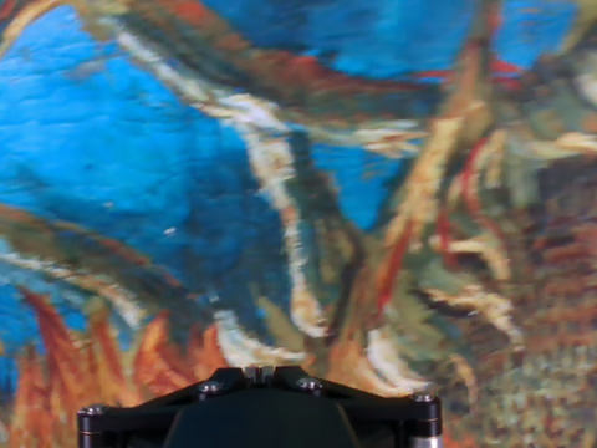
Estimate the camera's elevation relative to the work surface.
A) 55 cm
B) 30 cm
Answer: B
